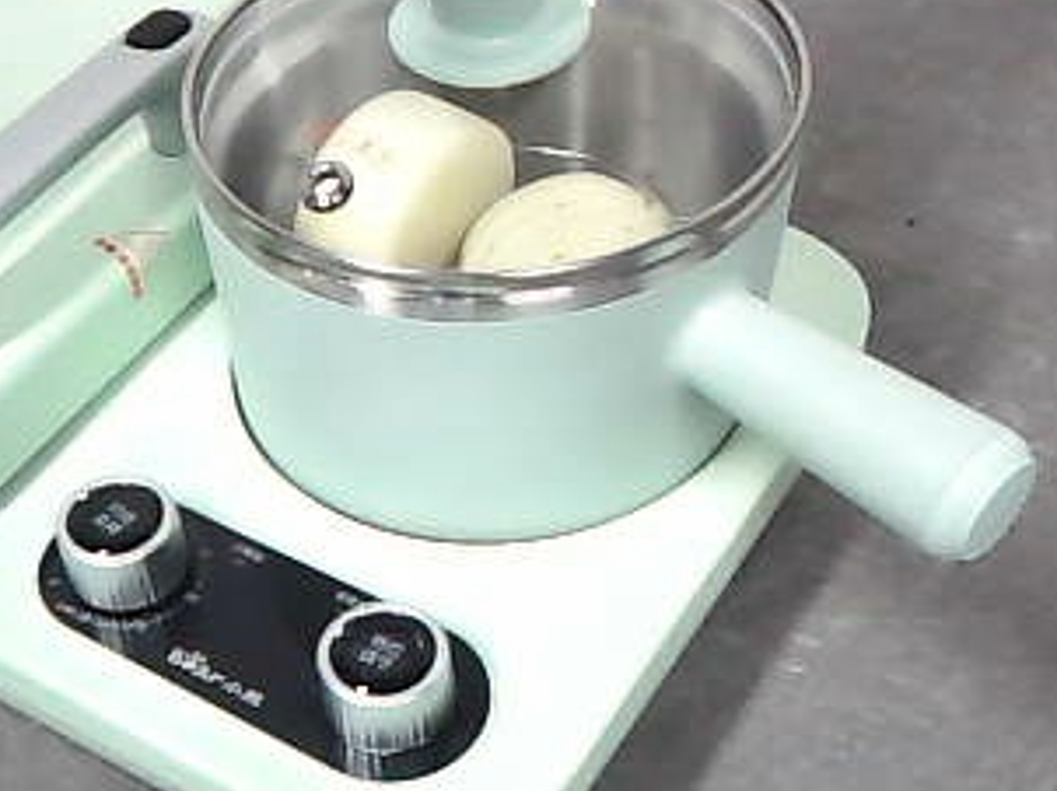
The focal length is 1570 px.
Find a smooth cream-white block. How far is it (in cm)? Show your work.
Pixel: (414, 166)
Endpoints: (319, 147), (477, 213)
Size in pixels = √((477 − 319)² + (213 − 147)²) = 171 px
Physical size ≈ 4.4 cm
Distance = focal length × physical size ÷ size in pixels = 1570 × 4.4 ÷ 171 = 40.4 cm
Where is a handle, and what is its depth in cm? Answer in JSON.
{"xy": [124, 82], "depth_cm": 45.3}
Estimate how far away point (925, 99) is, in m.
0.609
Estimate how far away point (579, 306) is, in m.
0.362
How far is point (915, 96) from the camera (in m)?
0.611
